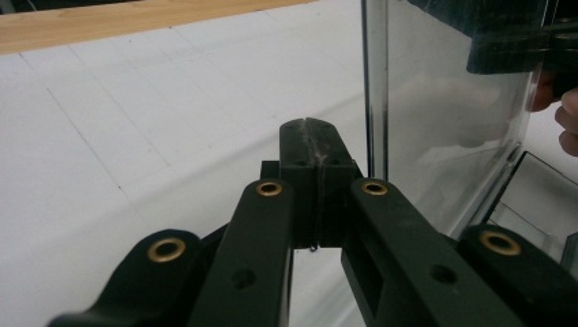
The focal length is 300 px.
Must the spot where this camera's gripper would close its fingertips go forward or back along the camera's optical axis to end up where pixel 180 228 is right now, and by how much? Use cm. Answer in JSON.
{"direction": "forward", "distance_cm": 5.4}

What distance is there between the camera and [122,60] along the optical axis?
0.795ft

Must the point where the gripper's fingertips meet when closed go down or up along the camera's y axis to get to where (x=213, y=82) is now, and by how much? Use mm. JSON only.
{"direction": "up", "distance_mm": 64}

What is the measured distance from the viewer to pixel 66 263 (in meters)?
0.138

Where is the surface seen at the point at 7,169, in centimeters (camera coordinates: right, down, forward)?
(-15.5, 0.3, 16.2)

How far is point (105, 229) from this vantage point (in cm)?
15.3

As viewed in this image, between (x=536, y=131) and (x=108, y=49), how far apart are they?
43.2cm

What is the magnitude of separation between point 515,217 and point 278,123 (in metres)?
0.194

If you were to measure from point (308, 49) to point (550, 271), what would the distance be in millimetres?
307

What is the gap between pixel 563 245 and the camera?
0.691ft

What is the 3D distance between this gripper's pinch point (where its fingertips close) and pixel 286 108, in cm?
14.7

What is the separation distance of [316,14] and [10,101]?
334 mm

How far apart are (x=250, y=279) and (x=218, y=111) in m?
0.194

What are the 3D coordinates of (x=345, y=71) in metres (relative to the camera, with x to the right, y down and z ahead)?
(0.059, -0.097, 0.310)

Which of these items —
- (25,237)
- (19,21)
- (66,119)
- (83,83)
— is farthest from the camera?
(19,21)

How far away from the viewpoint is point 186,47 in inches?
10.83

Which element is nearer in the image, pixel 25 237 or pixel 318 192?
pixel 318 192

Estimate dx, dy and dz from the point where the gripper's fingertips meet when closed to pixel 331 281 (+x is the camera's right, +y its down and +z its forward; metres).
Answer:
(0.019, 0.069, 0.053)

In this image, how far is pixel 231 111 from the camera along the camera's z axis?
231 millimetres

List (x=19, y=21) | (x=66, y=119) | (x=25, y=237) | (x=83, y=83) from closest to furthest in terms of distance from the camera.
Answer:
(x=25, y=237), (x=66, y=119), (x=83, y=83), (x=19, y=21)

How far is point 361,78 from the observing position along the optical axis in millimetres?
309

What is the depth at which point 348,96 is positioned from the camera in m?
0.281

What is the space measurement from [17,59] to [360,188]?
0.274 m

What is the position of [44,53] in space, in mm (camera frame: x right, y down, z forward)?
(-190, -85, 227)

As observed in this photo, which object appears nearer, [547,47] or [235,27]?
[547,47]

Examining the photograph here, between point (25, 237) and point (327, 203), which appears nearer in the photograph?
point (327, 203)

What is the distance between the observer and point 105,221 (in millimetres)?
155
